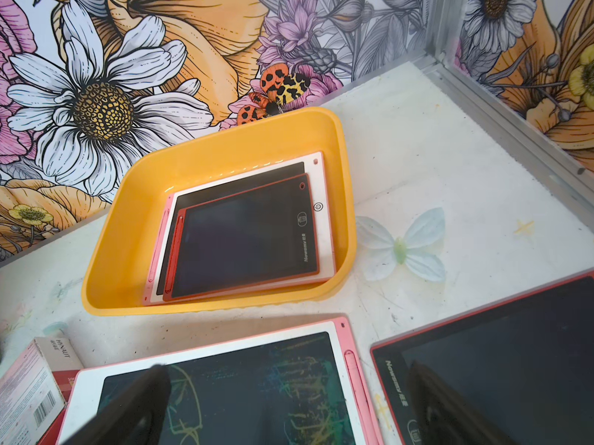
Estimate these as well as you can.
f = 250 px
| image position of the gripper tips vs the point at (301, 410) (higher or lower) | Higher |
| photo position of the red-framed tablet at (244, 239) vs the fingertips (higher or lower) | Higher |
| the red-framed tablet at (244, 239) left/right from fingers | Left: 0.066 m |
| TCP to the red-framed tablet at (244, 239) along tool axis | 0.250 m |
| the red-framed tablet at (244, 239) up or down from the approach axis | Down |
